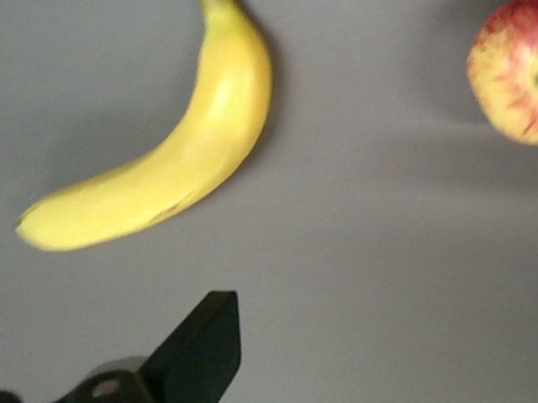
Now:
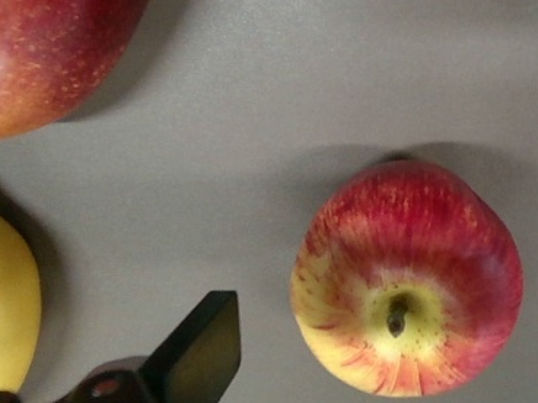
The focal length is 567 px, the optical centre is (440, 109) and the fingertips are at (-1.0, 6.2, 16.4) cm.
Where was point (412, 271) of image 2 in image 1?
out of view
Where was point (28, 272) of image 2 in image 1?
[266, 60]
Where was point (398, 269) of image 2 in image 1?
out of view
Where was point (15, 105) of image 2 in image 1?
out of view
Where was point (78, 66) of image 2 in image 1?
out of view
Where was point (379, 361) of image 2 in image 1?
[532, 106]
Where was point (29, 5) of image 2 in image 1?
out of view
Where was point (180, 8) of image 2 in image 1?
out of view
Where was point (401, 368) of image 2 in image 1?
out of view
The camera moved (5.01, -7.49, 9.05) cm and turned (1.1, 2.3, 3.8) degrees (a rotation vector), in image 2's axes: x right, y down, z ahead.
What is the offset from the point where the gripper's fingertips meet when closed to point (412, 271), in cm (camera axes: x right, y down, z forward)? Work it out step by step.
Match in image 1: out of view, so can't triangulate
Estimated depth ≈ 16.5 cm
Right of the camera = (x - centre x) * depth / focal length = (412 - 440) * 16.5 / 567 = -0.8 cm
Down from the camera = (y - centre y) * depth / focal length = (271 - 109) * 16.5 / 567 = 4.7 cm
From the fingertips = (right, down, depth) - fingertips = (-0.8, 4.7, 16.5) - (-1.0, 6.2, 16.4) = (0.2, -1.5, 0.1) cm
Would closing now pinch that exact spot? maybe
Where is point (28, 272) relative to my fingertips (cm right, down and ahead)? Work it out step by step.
Match in image 1: (266, 60)
Lens distortion: small
With the camera's turn undone = (266, 60) rotated by (-1.1, -2.3, -3.8) degrees = (238, 83)
Parallax in x = 238 - 28 = 210 px
Pixels from centre = 238 - 440 = -202 px
Depth = (focal length * move right - pixels from centre * move ahead) / parallax = (567 * 5.01 - (-202) * 9.05) / 210 = (2840.67 - (-1828.1)) / 210 = 4668.77 / 210 = 22.2 cm
Right of the camera ≈ -16.3 cm
Down from the camera ≈ 6.4 cm
From the fingertips = (right, down, depth) - fingertips = (-16.3, 6.4, 22.2) - (-1.0, 6.2, 16.4) = (-15.3, 0.2, 5.8) cm
Would closing now pinch that exact spot? no
